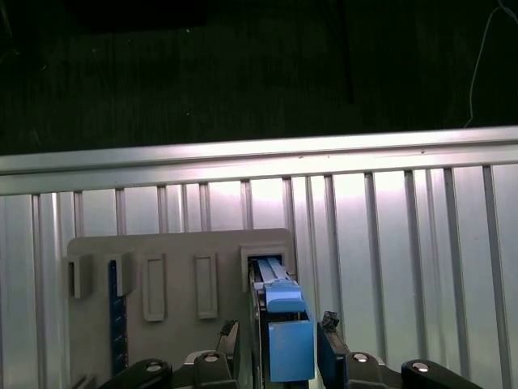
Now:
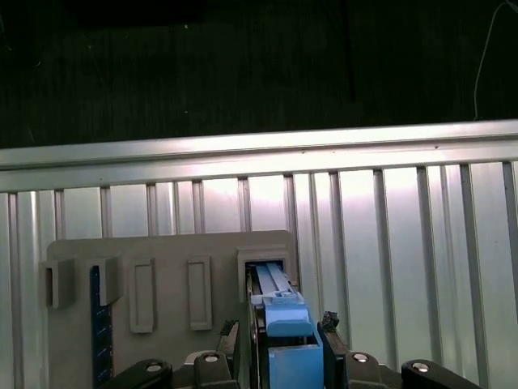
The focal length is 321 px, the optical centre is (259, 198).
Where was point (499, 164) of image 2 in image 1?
[480, 167]
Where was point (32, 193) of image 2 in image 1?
[53, 194]
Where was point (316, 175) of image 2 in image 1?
[312, 178]
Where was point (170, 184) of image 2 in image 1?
[179, 186]
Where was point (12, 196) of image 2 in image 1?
[35, 197]
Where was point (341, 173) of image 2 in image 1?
[335, 176]
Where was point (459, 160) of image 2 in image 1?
[443, 165]
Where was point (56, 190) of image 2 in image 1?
[75, 192]
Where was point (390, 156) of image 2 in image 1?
[380, 160]
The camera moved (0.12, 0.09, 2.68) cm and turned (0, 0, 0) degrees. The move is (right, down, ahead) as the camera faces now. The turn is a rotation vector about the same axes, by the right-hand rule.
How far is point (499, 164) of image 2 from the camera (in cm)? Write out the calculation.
Match in image 1: (480, 167)
Lens distortion: small
With the camera's turn undone = (480, 167) rotated by (0, 0, 0) degrees = (480, 167)
Shift in x = 480 − 499 = -19 px
Pixels from centre = 480 − 259 = 221 px
Depth = (focal length × move right − pixels from centre × move ahead) ÷ shift = (321 × 0.12 − 221 × 2.68) ÷ (-19) = (38.52 − 592.28) ÷ (-19) = -553.76 ÷ (-19) = 29.1 cm
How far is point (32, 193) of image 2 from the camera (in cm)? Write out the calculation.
Match in image 1: (53, 194)
Lens distortion: small
With the camera's turn undone = (53, 194) rotated by (0, 0, 0) degrees = (53, 194)
Shift in x = 53 − 32 = 21 px
Pixels from centre = 53 − 259 = -206 px
Depth = (focal length × move right − pixels from centre × move ahead) ÷ shift = (321 × 0.12 − (-206) × 2.68) ÷ 21 = (38.52 − (-552.08)) ÷ 21 = 590.6 ÷ 21 = 28.1 cm
